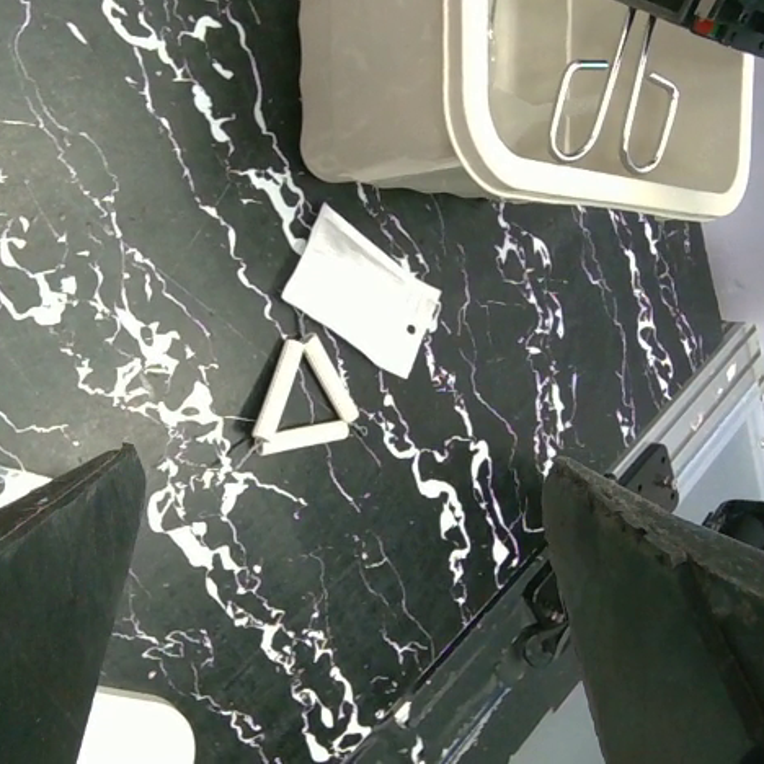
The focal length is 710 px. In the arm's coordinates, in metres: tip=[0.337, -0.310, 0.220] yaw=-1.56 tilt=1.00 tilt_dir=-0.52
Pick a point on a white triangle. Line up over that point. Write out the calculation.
White triangle: pixel (307, 400)
Where the gripper would land: (57, 394)
Gap right in the picture ≈ 0.131 m
Gap up in the picture ≈ -0.010 m
Picture right, in the arm's axes = (cos(yaw), sin(yaw)) = (cos(-1.56), sin(-1.56)) = (0.011, -1.000)
Picture up, in the arm's axes = (-sin(yaw), cos(yaw)) = (1.000, 0.011)
Move = gap right × picture right + gap up × picture up = 0.131 × (0.011, -1.000) + (-0.010) × (1.000, 0.011) = (-0.009, -0.131) m
Target = tip + move = (0.337, -0.310) + (-0.009, -0.131) = (0.328, -0.441) m
Distance to move = √((-0.009)² + (-0.131)²) = 0.131 m
Already lined up (within 0.02 m)? 0.131 ≥ 0.02, so no
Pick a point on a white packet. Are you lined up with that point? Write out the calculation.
White packet: pixel (363, 288)
Where the gripper would land: (57, 394)
Gap right in the picture ≈ 0.165 m
Gap up in the picture ≈ 0.051 m
Picture right, in the arm's axes = (cos(yaw), sin(yaw)) = (cos(-1.56), sin(-1.56)) = (0.011, -1.000)
Picture up, in the arm's axes = (-sin(yaw), cos(yaw)) = (1.000, 0.011)
Move = gap right × picture right + gap up × picture up = 0.165 × (0.011, -1.000) + 0.051 × (1.000, 0.011) = (0.053, -0.164) m
Target = tip + move = (0.337, -0.310) + (0.053, -0.164) = (0.390, -0.474) m
Distance to move = √(0.053² + (-0.164)²) = 0.172 m
Lined up (within 0.02 m)? 0.172 ≥ 0.02, so no
